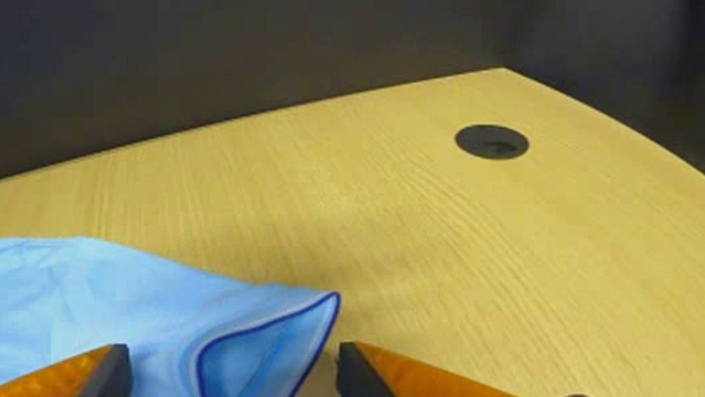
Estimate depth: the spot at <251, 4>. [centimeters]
It's about 27.0 cm away.
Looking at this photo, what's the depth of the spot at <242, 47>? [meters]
0.299 m.
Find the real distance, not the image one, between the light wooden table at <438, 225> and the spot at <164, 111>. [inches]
They're about 9.8 in apart.
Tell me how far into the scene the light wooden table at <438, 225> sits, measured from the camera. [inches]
8.7 in, roughly.
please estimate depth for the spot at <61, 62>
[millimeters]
Somewhere near 228 mm.
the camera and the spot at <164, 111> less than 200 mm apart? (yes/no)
No.
